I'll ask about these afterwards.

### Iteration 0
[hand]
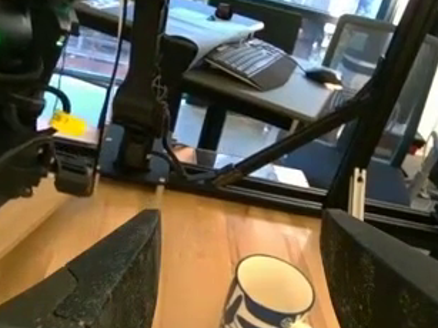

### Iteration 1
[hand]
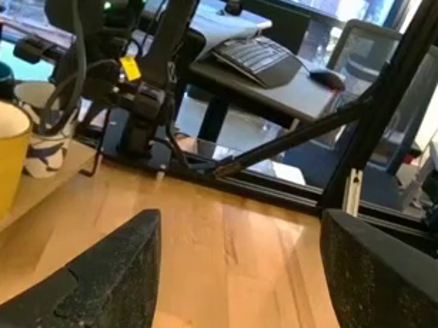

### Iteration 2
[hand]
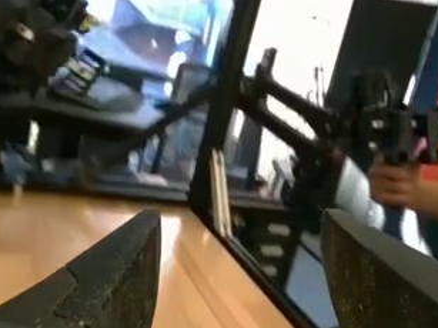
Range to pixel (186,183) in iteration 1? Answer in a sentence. Pixel (186,183) in iteration 1 lies at roughly 0.83 m from the camera.
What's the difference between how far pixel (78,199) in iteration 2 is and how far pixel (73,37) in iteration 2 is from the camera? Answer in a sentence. Pixel (78,199) in iteration 2 sits deeper in the scene than pixel (73,37) in iteration 2, by 0.21 m.
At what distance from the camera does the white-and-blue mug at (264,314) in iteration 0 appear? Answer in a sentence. The white-and-blue mug at (264,314) in iteration 0 sits 0.45 m from the camera.
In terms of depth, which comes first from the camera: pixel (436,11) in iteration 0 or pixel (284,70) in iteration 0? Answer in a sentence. Of pixel (436,11) in iteration 0 and pixel (284,70) in iteration 0, the one in front from the camera's view is pixel (436,11) in iteration 0.
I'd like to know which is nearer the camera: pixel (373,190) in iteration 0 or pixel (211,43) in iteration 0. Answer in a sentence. For pixel (373,190) in iteration 0 versus pixel (211,43) in iteration 0, closer to the camera is pixel (211,43) in iteration 0.
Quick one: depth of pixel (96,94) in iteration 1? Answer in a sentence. Seen from the camera, pixel (96,94) in iteration 1 lies at a depth of 0.52 m.
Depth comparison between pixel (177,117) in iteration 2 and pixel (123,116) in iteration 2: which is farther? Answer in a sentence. Given pixel (177,117) in iteration 2 and pixel (123,116) in iteration 2, the farther one from the lens is pixel (123,116) in iteration 2.
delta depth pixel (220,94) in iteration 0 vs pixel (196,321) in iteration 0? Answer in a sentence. Along the depth axis, pixel (220,94) in iteration 0 lies beyond pixel (196,321) in iteration 0 by 0.66 m.
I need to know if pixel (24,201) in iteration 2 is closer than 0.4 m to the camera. no
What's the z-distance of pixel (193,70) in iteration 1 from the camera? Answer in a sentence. The distance from the camera to pixel (193,70) in iteration 1 is 1.22 m.
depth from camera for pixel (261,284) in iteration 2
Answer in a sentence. Pixel (261,284) in iteration 2 is at a depth of 0.64 m.
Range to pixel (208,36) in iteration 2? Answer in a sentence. Relative to the camera, pixel (208,36) in iteration 2 sits at a depth of 3.98 m.
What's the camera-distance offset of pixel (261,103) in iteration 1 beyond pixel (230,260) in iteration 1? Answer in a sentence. From the camera, pixel (261,103) in iteration 1 is more distant than pixel (230,260) in iteration 1 by 0.53 m.
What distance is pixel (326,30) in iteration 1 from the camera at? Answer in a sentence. The scene depth at pixel (326,30) in iteration 1 is 3.75 m.
